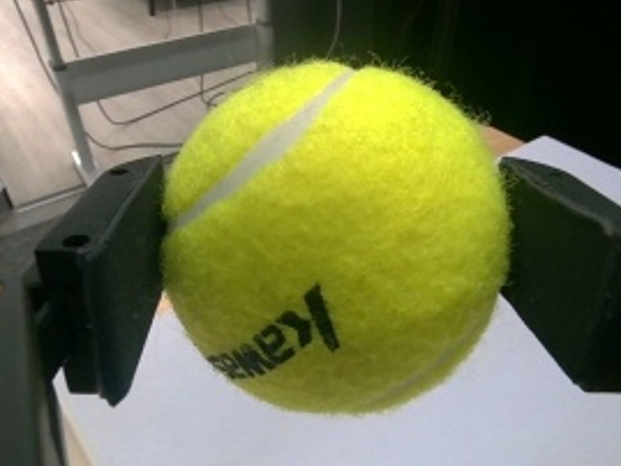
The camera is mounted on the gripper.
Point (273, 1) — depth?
The depth is 76.0 in.
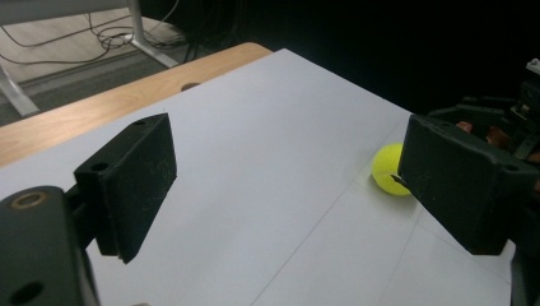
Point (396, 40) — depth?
The depth is 40.1 in.
